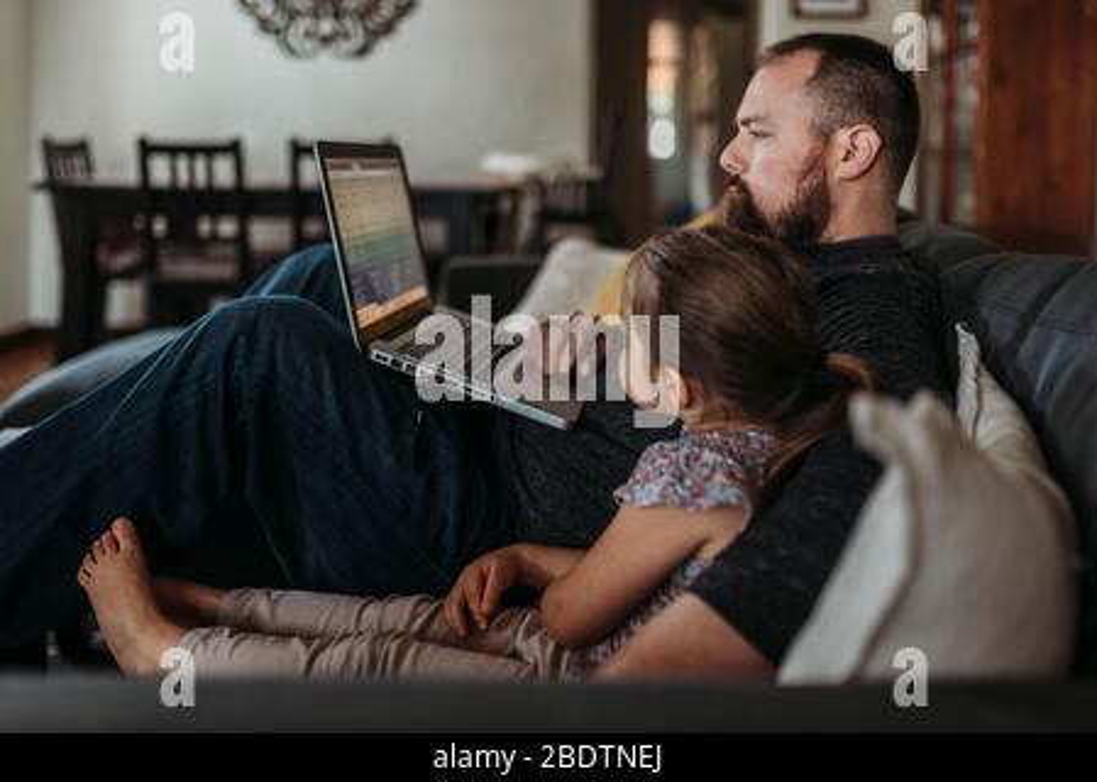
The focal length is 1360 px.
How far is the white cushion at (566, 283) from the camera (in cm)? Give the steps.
Opposite edges: (515, 312), (630, 252)
Real span: about 27.9 cm
Span in the image = sqrt((630 - 515)^2 + (312 - 252)^2) = 130 px
Distance from the camera = focal length * real span / span in the image = 1360 * 27.9 / 130 = 291.9 cm
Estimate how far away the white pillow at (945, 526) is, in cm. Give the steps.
Opposite edges: (958, 327), (958, 677)
Real span: about 18.7 cm
Span in the image = 677 - 327 = 350 px
Distance from the camera = focal length * real span / span in the image = 1360 * 18.7 / 350 = 72.7 cm
